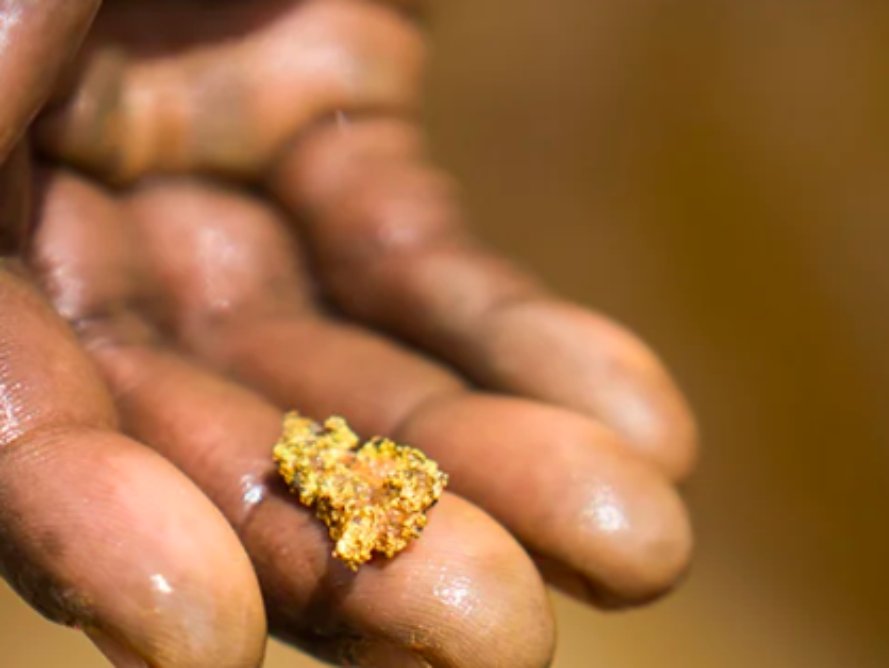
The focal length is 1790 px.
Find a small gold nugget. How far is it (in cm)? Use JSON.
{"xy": [358, 486], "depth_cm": 12.5}
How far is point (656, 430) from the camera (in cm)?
14.8
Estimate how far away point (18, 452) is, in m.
0.121
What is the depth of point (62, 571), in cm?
11.8
